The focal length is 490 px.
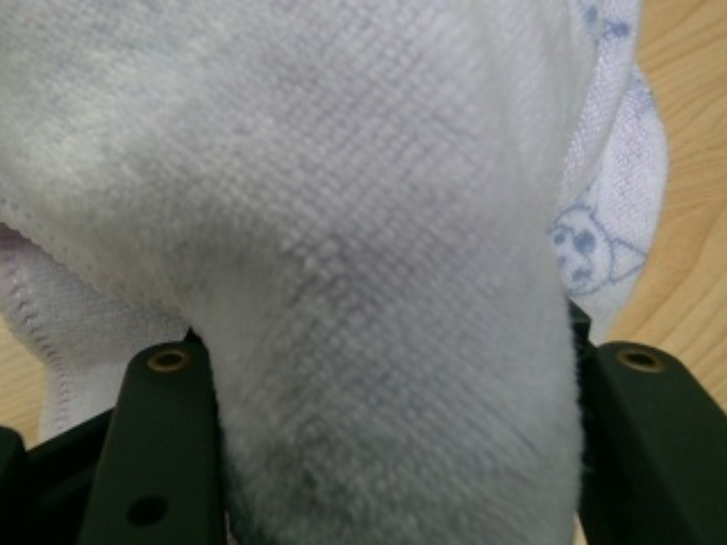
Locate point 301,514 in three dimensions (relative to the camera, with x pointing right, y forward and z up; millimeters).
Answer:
(-7, 57, -28)

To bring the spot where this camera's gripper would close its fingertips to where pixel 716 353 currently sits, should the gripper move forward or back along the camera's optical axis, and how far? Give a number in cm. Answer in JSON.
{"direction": "forward", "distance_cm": 11.1}

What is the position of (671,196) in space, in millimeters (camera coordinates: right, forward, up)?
(138, 234, 34)

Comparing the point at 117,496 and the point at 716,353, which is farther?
the point at 716,353

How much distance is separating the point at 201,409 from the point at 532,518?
0.044m

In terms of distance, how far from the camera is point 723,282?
0.234 meters

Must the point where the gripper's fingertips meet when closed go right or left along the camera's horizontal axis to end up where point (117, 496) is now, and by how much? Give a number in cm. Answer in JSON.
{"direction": "left", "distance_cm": 2.7}

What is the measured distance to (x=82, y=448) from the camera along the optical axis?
6.9 centimetres

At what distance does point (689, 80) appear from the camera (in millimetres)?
251

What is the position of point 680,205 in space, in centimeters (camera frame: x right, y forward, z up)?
(14.3, 23.4, 3.0)

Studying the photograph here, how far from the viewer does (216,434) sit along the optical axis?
64 mm

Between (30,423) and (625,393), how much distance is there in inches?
6.18

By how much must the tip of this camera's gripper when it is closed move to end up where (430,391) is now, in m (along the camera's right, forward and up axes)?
(0.007, -0.060, -0.005)

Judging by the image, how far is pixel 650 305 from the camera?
219 millimetres

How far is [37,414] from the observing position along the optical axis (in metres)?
0.142

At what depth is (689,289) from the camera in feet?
0.744

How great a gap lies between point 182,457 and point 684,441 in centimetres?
6.0

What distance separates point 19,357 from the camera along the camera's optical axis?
0.143 meters

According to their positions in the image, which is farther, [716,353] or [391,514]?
[716,353]

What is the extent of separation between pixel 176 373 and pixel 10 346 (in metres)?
0.105

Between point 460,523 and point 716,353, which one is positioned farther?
point 716,353

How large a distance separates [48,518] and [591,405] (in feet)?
0.255

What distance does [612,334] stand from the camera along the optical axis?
0.209m

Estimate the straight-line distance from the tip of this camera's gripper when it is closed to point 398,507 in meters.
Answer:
0.063
